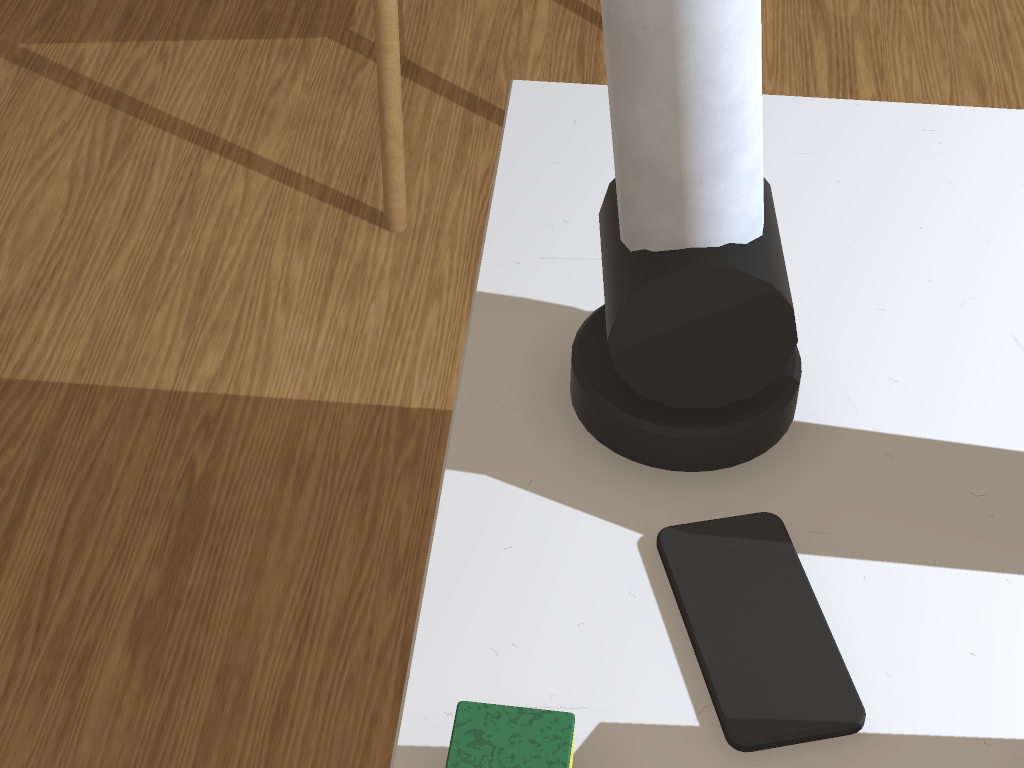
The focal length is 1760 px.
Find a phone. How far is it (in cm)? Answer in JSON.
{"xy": [759, 633], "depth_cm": 93.1}
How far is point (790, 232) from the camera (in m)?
1.197
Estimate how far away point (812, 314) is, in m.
1.134
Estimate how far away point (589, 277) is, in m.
1.160
